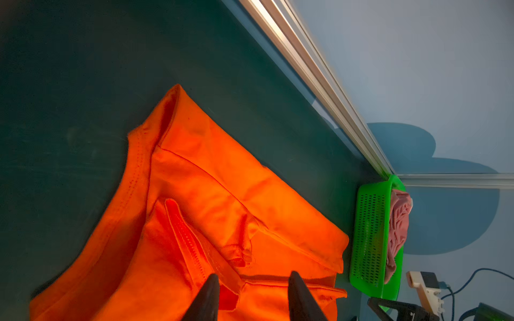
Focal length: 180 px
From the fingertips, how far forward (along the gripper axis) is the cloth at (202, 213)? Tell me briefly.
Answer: Roughly 4.7 inches ahead of the tips.
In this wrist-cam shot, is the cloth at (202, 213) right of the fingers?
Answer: no
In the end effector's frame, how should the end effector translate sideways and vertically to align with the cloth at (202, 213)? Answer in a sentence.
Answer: It's 2.4 inches left and 2.3 inches down.
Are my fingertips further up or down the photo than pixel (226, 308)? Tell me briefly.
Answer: The fingertips are further up in the photo.
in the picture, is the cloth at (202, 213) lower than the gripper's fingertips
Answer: No.
